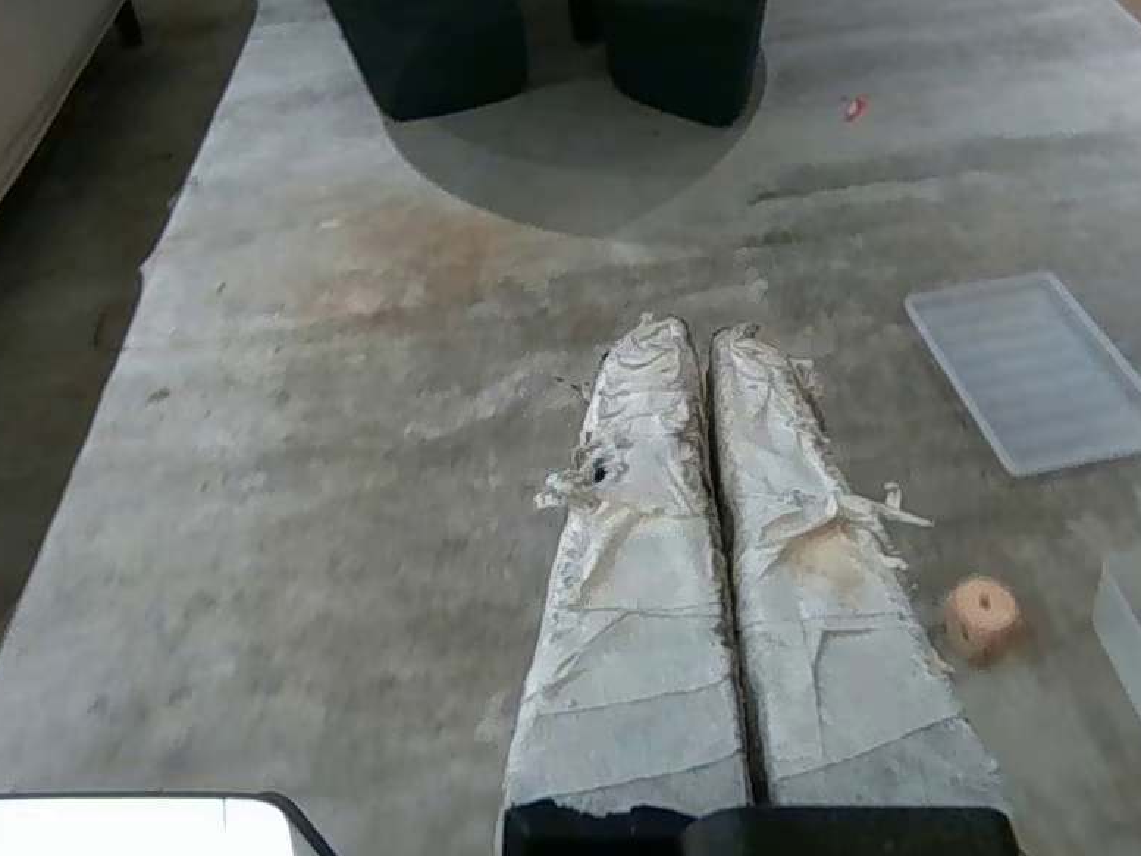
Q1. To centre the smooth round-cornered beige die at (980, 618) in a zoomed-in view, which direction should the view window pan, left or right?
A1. Right

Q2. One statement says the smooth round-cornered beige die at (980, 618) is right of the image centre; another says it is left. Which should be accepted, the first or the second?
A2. The first

